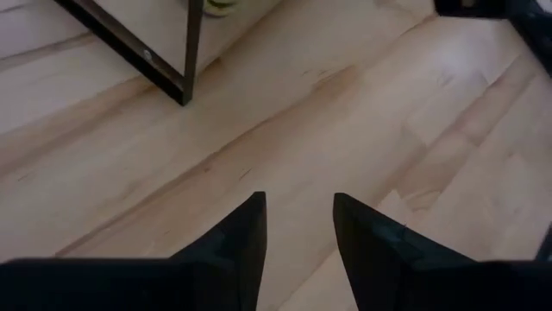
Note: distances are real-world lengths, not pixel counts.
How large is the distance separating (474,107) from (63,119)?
0.482 m

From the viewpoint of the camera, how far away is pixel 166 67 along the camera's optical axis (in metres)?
0.209

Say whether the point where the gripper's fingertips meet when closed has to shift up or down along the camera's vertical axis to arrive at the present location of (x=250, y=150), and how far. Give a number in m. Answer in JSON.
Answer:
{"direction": "up", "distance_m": 0.026}

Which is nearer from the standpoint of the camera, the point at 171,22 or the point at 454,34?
the point at 171,22

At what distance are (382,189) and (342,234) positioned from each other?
225mm

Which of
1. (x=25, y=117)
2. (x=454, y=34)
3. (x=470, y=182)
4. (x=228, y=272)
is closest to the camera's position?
(x=228, y=272)

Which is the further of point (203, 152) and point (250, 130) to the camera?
point (250, 130)

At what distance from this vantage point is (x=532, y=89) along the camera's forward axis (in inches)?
18.16

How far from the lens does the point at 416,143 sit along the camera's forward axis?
33.5cm

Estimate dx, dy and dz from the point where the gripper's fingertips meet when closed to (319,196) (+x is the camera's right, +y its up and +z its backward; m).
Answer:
(0.030, -0.018, -0.162)

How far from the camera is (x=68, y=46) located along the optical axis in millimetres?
226

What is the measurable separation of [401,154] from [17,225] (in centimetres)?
35.0

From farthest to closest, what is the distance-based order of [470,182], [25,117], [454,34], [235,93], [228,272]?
[454,34] → [470,182] → [235,93] → [25,117] → [228,272]

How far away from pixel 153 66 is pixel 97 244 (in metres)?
0.140

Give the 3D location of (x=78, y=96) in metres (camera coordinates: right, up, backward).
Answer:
(-0.158, 0.049, -0.219)

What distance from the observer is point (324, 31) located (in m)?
0.329

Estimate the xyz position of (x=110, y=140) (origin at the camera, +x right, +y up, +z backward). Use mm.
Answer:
(-132, 14, -219)

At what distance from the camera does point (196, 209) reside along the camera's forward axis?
0.229 meters

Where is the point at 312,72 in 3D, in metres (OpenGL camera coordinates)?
(0.038, 0.093, -0.307)

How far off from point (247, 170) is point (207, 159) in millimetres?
37

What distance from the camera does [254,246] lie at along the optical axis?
0.255 feet

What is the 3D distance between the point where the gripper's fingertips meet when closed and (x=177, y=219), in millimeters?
147

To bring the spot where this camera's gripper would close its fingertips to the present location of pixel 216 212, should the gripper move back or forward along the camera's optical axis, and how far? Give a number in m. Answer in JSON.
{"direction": "forward", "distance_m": 0.125}

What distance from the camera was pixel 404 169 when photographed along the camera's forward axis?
1.044ft

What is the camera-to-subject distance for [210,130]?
0.820ft

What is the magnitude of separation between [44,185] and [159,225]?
8.3 cm

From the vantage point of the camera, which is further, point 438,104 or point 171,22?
point 438,104
